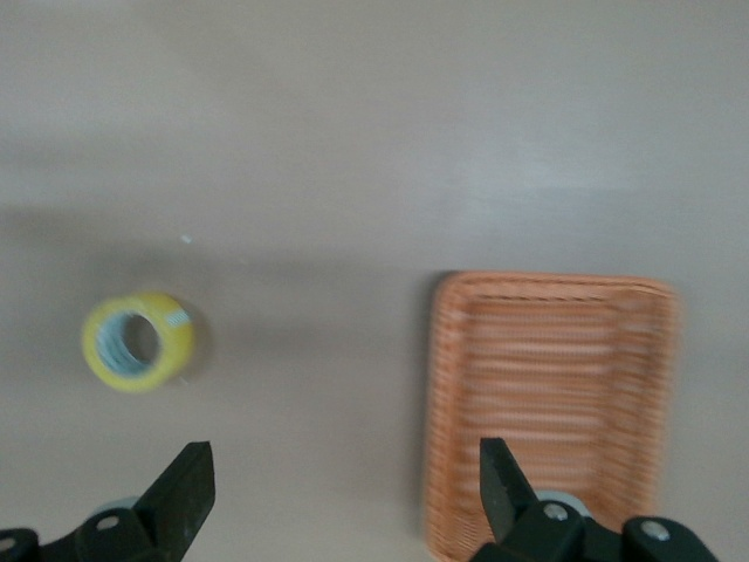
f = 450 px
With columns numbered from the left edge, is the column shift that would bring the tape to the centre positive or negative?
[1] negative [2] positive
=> [2]
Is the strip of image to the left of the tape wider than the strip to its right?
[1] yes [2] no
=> [2]
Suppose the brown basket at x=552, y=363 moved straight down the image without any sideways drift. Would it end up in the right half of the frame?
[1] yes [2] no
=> [1]
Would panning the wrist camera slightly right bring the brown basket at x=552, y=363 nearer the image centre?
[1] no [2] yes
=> [2]
